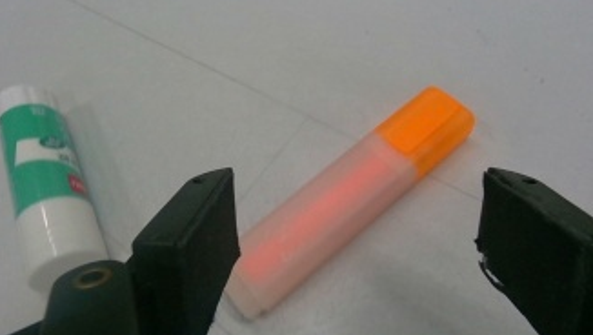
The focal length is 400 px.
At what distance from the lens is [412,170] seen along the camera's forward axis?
147mm

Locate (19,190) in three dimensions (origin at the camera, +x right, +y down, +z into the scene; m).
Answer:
(-0.105, 0.009, 0.156)

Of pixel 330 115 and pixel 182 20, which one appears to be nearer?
pixel 330 115

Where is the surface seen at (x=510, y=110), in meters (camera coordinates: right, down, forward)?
(0.095, -0.025, 0.169)

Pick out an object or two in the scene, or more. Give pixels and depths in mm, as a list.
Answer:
- glue stick [42,181]: 157 mm
- orange highlighter [351,195]: 144 mm

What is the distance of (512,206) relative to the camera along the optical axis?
0.082 meters

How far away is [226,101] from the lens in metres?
0.196

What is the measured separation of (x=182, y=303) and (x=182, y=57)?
6.85 inches

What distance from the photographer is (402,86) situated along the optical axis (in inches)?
7.24

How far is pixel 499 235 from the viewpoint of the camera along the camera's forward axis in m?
0.087

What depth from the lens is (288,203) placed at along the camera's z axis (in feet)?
0.485

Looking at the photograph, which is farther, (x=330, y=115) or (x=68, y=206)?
(x=330, y=115)

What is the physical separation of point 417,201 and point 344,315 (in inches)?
2.07

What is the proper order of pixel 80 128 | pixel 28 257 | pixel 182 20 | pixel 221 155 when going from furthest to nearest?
pixel 182 20
pixel 80 128
pixel 221 155
pixel 28 257

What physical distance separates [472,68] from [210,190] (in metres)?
0.150

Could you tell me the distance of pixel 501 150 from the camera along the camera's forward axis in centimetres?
15.9

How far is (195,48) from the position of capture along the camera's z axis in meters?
0.219
